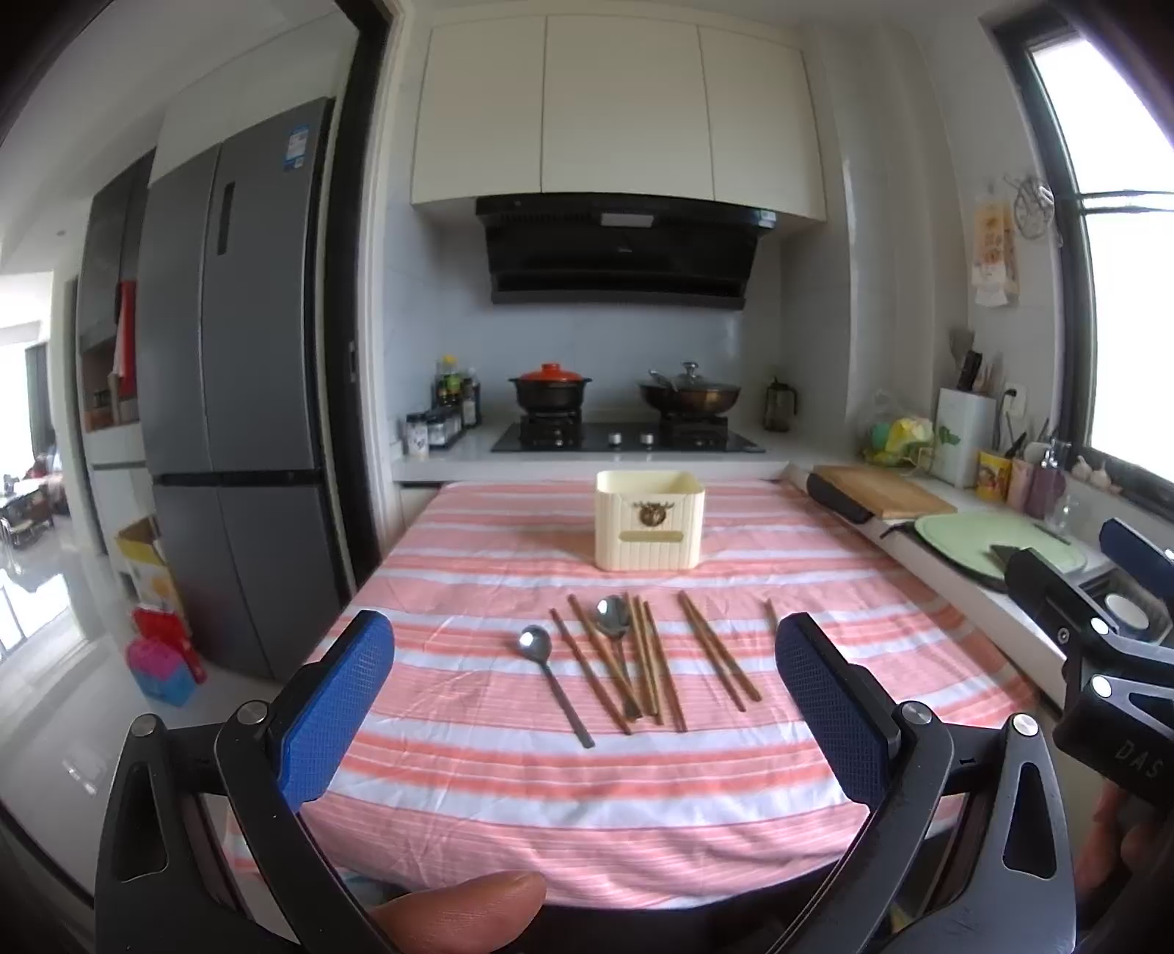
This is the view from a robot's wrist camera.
Is the metal spoon @ (532,641) farther from the camera than the fridge @ (250,538)? Answer farther if so, closer if not. closer
Relative position in the image: is the fridge @ (250,538) right or left of the metal spoon @ (532,641)? left
Is the cream utensil box @ (650,514) narrow enough to be grasped by fingers that can open only to 8 centimetres? no
